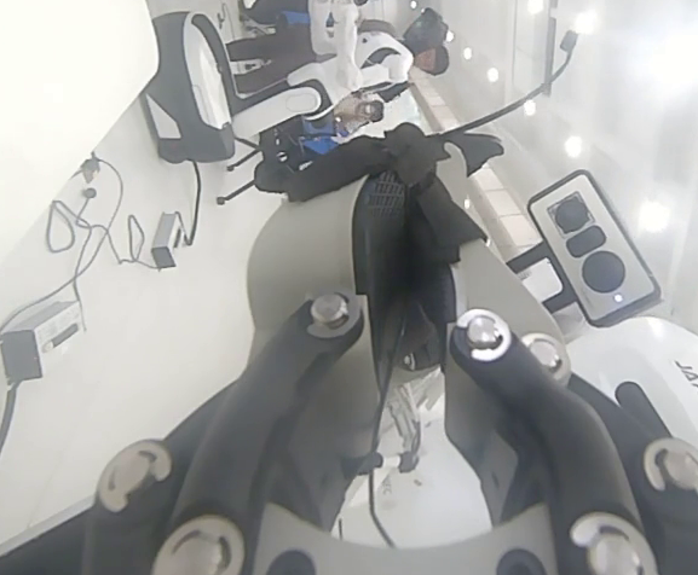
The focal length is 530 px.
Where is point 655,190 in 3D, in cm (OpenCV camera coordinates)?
(273.4, -86.8, 437.4)

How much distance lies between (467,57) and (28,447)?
22.611 ft

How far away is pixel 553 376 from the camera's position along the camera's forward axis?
0.089 m

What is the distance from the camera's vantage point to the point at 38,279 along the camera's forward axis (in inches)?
62.12

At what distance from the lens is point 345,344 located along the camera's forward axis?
0.099 meters

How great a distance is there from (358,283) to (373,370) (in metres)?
0.018

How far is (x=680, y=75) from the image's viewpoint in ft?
11.640

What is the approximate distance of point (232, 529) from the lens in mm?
76

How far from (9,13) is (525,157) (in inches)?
259.03

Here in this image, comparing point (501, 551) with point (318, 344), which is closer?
point (501, 551)

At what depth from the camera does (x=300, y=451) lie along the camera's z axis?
92 millimetres

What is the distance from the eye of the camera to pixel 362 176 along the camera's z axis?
0.433 ft

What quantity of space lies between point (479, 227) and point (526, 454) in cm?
5.6

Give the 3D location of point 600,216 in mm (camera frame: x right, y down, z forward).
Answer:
(113, -32, 224)

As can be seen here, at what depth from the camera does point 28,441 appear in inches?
58.70

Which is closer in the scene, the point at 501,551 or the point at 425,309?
the point at 501,551

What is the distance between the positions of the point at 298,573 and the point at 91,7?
59.7 cm

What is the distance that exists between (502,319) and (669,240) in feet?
16.901

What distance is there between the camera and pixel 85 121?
518 millimetres

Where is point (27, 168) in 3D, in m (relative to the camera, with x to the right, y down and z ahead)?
(-0.232, -0.093, 0.424)
